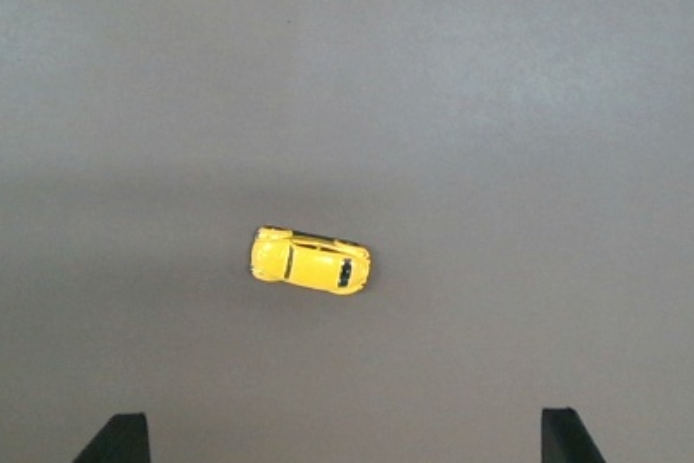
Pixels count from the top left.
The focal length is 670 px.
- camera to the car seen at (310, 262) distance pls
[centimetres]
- About 57.7 centimetres
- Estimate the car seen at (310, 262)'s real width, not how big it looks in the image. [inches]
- About 1.8 inches
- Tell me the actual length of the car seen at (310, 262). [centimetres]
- About 10.7 centimetres
